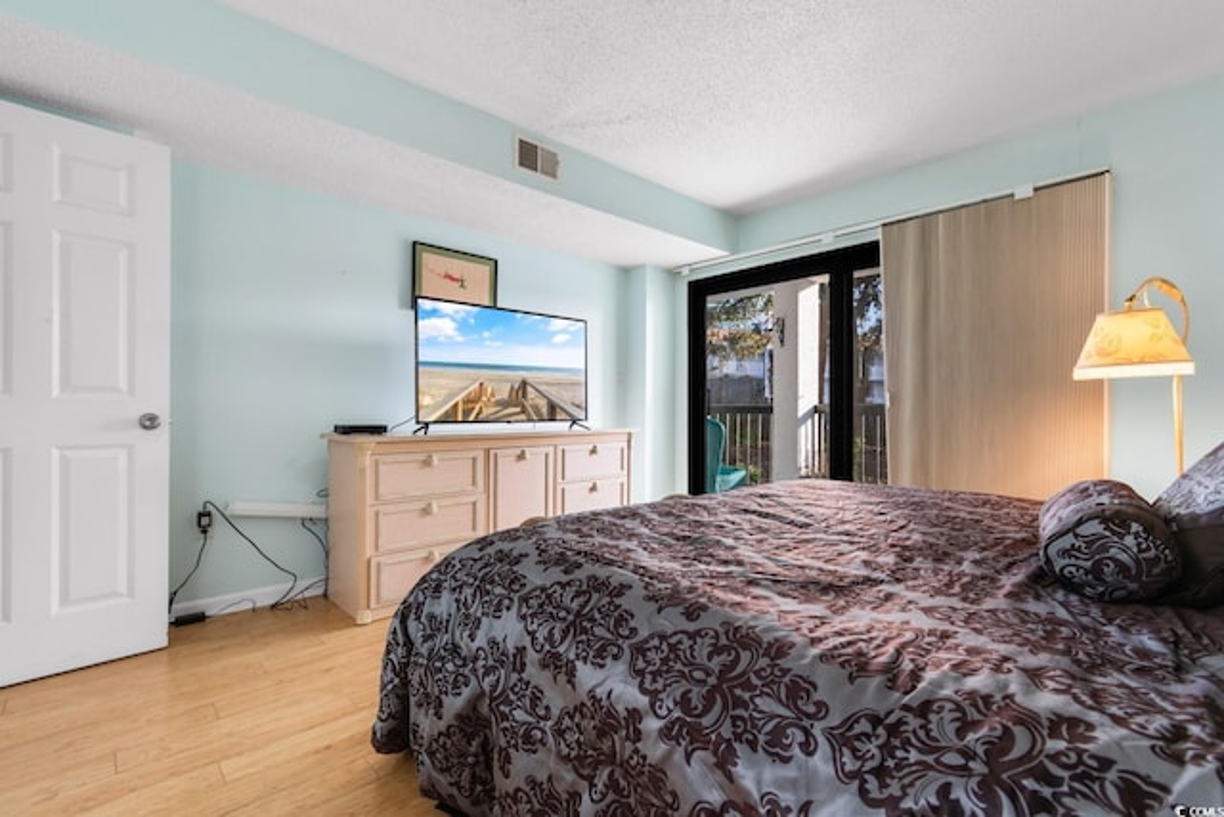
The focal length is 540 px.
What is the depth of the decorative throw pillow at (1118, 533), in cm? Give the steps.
Edges: (1038, 546), (1178, 546)
Real span ≈ 23.1 cm
Span in pixels = 1178 - 1038 = 140 px
Depth = focal length * real span / span in pixels = 540 * 23.1 / 140 = 89.1 cm
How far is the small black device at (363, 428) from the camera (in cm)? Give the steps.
Edges: (332, 429), (388, 429)
Real span ≈ 29.1 cm
Span in pixels = 388 - 332 = 56 px
Depth = focal length * real span / span in pixels = 540 * 29.1 / 56 = 280.6 cm
